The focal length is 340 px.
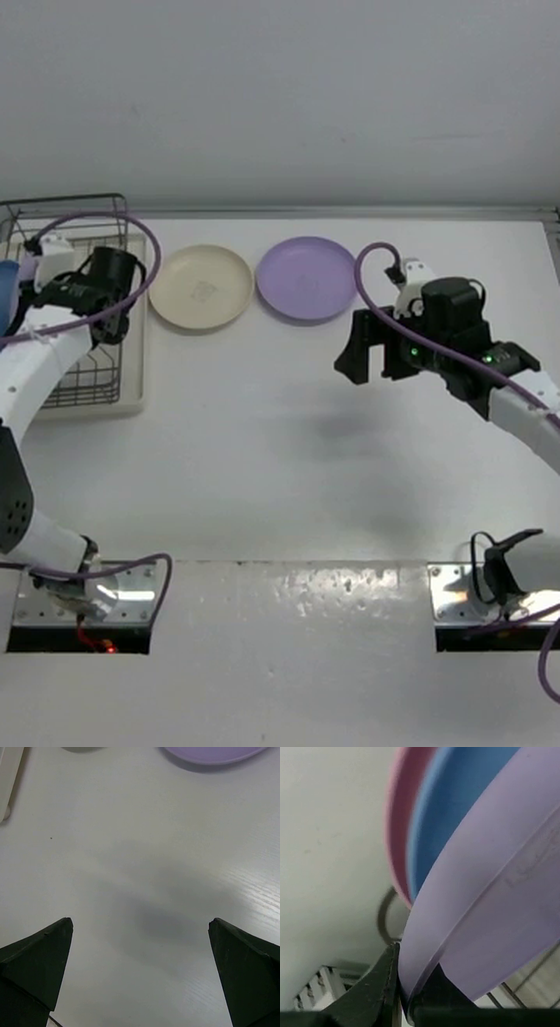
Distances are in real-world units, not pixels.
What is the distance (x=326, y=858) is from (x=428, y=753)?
0.287 m

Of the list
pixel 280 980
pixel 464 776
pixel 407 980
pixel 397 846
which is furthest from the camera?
pixel 280 980

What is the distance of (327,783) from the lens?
35.9 centimetres

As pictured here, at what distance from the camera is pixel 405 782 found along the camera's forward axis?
0.168 metres

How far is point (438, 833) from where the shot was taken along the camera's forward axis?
16.6 centimetres

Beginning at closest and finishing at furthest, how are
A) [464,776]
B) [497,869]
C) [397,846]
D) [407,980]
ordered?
[497,869] < [407,980] < [464,776] < [397,846]

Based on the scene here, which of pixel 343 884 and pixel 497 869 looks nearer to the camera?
pixel 497 869

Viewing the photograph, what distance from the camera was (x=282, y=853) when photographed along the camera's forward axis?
39.2cm

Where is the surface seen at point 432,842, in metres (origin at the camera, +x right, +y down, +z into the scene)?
(0.006, -0.021, 0.166)

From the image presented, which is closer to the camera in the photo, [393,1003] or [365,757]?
[393,1003]

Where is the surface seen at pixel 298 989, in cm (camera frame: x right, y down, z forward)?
(-20.3, 17.2, 55.8)

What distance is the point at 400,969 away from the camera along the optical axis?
10.4cm

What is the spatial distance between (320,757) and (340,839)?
0.333ft

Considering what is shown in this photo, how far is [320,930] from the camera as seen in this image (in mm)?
496

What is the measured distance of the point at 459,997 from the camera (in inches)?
3.42

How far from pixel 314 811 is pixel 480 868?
333 mm

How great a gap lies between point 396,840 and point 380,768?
21.4 centimetres

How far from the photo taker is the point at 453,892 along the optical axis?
83 mm

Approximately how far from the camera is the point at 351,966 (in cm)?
57.3

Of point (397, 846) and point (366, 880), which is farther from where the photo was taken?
point (366, 880)

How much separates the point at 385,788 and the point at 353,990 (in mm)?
327

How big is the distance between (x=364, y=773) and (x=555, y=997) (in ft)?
0.948

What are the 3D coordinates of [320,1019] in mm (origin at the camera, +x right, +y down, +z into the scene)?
(-12, 16, 39)
